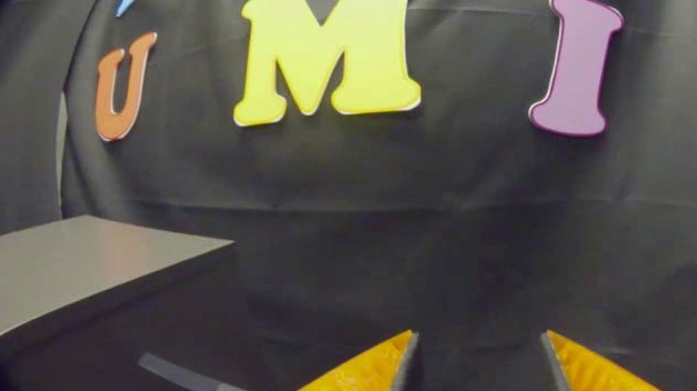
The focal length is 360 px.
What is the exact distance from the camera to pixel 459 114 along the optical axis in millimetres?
449

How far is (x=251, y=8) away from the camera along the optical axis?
528mm

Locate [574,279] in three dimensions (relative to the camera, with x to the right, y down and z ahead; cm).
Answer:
(31.8, 14.5, 43.1)

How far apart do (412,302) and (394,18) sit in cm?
47.6

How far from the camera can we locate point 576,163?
1.346 feet

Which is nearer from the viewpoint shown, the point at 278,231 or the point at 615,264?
the point at 615,264

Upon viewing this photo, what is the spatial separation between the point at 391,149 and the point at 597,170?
28.9 centimetres

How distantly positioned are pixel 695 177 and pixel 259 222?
68.2cm

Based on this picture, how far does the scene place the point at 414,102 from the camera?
0.462 m

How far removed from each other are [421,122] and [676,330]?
0.557 m

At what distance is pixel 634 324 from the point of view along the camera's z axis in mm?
389

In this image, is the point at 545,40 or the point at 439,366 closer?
the point at 545,40

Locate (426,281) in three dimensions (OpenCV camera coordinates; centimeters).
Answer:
(10.9, 14.5, 50.5)

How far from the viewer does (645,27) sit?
0.330 m

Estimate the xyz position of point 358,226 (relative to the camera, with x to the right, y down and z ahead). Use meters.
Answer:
(0.014, 0.050, 0.523)

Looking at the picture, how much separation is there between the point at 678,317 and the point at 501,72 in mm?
521

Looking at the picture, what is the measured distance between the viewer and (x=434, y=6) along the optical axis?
433 millimetres

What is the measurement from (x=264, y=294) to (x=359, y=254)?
21.3cm

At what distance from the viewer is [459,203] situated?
47.1cm

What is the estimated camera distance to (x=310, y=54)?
0.492 metres
